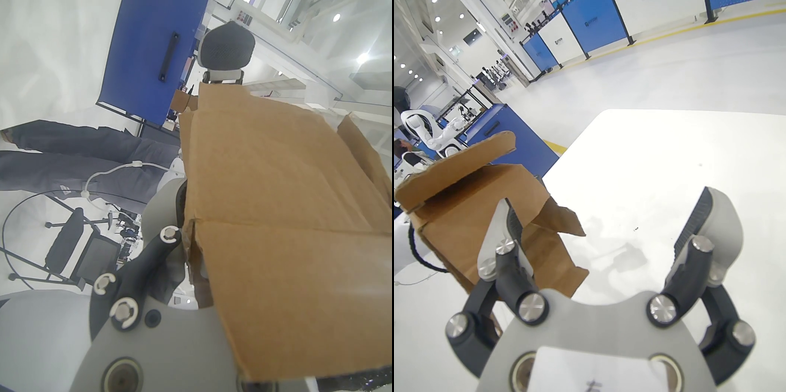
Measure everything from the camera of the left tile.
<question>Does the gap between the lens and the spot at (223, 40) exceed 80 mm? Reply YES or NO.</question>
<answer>YES</answer>
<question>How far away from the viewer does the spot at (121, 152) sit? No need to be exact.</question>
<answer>913 mm, roughly.</answer>
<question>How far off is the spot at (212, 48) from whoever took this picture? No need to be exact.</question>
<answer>It's roughly 174 mm from the lens.</answer>
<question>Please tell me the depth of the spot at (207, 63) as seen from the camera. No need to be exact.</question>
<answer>Looks like 183 mm.</answer>
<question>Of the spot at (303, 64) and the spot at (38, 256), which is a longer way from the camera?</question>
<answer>The spot at (303, 64) is deeper.</answer>
